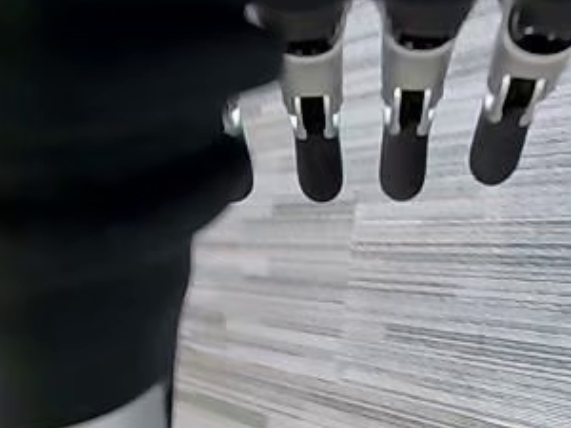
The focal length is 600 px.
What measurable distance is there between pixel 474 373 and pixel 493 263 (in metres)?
0.134

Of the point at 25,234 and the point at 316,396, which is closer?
the point at 25,234

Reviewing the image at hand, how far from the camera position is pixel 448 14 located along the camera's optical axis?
0.383 feet

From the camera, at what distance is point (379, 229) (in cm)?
83.3

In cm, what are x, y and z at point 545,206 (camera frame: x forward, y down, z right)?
(67.3, -0.7, 29.2)

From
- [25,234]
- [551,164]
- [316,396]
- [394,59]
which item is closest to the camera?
[25,234]

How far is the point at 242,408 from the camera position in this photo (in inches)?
37.70

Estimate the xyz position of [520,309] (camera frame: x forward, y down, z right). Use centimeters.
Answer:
(66.8, 10.9, 27.0)

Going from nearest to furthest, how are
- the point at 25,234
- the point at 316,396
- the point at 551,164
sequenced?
the point at 25,234
the point at 551,164
the point at 316,396

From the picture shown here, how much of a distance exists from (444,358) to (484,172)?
575 millimetres

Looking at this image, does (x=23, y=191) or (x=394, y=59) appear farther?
(x=394, y=59)

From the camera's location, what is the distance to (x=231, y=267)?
1.043 metres

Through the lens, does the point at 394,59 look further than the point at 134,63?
Yes

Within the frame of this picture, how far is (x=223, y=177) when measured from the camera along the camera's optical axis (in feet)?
0.213

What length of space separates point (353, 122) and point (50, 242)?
87.4cm

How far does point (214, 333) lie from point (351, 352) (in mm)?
315

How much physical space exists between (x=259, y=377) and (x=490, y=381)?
40.0 centimetres

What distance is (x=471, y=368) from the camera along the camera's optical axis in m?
0.693

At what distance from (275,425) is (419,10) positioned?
0.871 meters

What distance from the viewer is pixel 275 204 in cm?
99.3

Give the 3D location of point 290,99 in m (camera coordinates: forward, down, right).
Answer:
(0.154, -0.028, 0.001)

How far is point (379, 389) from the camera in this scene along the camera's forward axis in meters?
0.780

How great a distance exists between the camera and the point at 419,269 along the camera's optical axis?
0.774 meters
